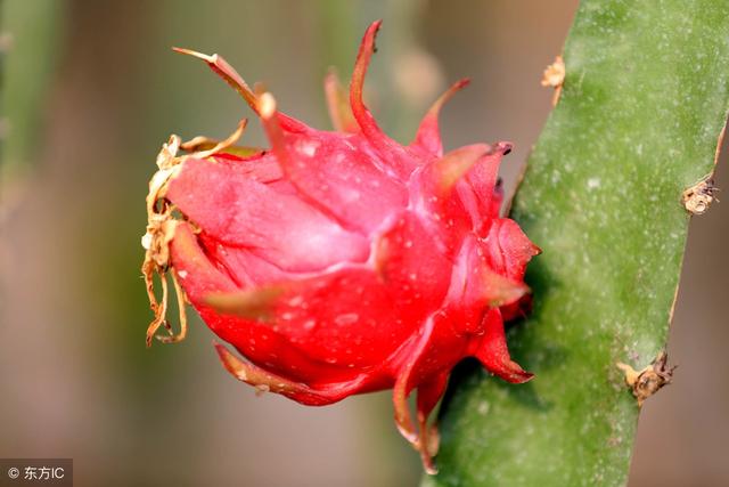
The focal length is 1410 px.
Looking at the red dragon fruit and the spot at x=622, y=70, what sits nearer the lens is the red dragon fruit.
Taking depth into account, the red dragon fruit @ x=337, y=254 and the spot at x=580, y=100 are 12 cm apart.
Looking through the camera, the spot at x=628, y=194 is about 48 cm away.
From the viewpoint of this photo, the spot at x=703, y=193 is 46 cm away.
The spot at x=580, y=100 has a depth from the camera of 48 cm.
Between the spot at x=703, y=193 and the spot at x=622, y=70, the distance is 5 cm.
